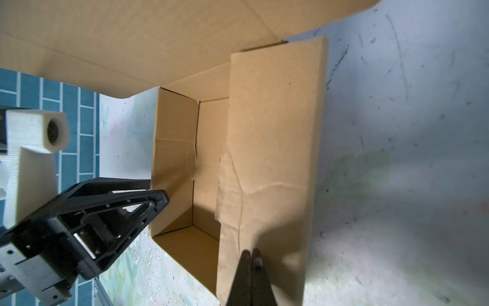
### How far does the hand have to reach forward to get level with the box at pixel <242, 83>, in m? Just the number.
0.039

### How far should the fingers shift up or down, in the wrist frame, to be in line with the box at pixel <242, 83>, in m?
up 0.080

### Give the lateral move that would center the gripper on the box at pixel <242, 83>. Measure in m.
left 0.004

